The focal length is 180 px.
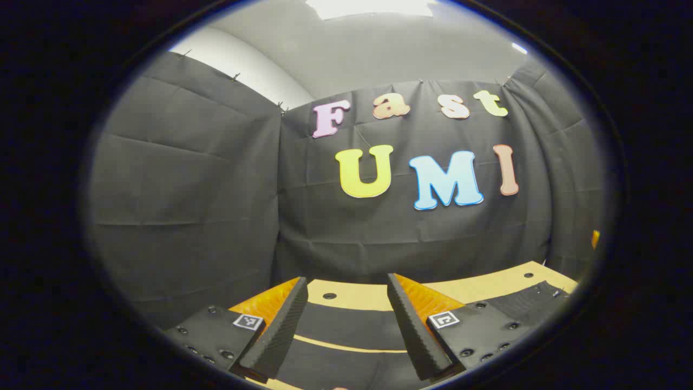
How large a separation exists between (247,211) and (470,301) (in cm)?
142.0

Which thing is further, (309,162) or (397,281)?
(309,162)

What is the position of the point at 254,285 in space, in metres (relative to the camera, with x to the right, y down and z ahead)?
(-0.703, 0.761, 1.006)

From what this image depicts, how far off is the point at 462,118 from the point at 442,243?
2.898ft

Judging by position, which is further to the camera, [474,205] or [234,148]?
[234,148]

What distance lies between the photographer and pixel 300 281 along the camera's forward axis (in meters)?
0.153

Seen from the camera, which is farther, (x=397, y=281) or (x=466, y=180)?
(x=466, y=180)

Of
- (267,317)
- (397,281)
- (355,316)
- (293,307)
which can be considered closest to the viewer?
(267,317)

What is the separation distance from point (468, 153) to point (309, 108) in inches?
53.36

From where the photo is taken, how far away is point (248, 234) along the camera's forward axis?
106.6 cm

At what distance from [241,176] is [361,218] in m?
0.912

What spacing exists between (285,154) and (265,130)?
322 millimetres

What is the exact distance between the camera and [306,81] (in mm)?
2376

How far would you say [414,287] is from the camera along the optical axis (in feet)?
0.424

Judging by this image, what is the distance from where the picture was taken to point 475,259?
70.2cm

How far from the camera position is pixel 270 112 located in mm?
1356

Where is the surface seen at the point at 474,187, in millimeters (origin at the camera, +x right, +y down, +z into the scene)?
(704, -61, 759)

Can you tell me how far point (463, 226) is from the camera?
76.7cm

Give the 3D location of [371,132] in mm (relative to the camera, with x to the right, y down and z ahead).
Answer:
(166, -489, 1070)

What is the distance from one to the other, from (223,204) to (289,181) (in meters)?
0.582

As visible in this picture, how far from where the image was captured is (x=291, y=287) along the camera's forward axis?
139mm

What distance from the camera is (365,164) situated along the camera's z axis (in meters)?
1.063

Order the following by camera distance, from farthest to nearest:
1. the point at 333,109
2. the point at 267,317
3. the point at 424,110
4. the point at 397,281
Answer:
the point at 333,109 > the point at 424,110 > the point at 397,281 > the point at 267,317
